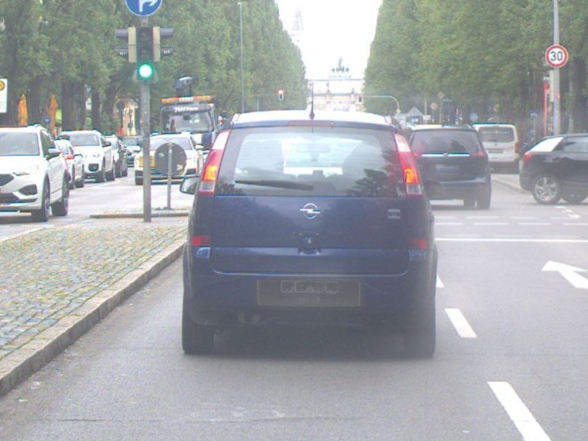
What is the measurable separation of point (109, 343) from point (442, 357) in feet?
8.71

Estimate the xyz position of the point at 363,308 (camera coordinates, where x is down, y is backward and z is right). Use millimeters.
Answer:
(543, -15344, 430)

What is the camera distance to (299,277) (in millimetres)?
15402

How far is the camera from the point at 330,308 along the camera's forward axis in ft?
50.3

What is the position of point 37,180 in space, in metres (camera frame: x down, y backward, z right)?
(-0.67, -41.63, -4.33)

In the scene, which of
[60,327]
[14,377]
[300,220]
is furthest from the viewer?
[60,327]

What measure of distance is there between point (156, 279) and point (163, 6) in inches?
696

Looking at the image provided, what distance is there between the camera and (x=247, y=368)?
1545cm

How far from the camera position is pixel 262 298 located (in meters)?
15.4

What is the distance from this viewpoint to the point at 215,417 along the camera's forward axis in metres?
12.8

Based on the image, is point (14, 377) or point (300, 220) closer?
point (14, 377)

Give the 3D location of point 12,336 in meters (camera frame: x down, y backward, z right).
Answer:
(0.75, -16.08, -1.83)

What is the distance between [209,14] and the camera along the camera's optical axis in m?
39.5

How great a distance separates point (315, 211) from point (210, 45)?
2441cm

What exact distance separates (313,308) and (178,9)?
24.6m

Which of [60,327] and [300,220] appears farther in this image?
[60,327]

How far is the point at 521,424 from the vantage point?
1270 centimetres

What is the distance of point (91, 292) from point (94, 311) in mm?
1567

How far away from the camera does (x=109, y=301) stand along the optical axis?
19123 mm

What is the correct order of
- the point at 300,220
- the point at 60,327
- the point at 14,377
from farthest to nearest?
the point at 60,327, the point at 300,220, the point at 14,377

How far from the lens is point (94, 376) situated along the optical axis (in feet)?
48.1

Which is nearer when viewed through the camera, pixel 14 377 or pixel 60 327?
pixel 14 377

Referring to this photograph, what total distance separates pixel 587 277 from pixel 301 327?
982 centimetres
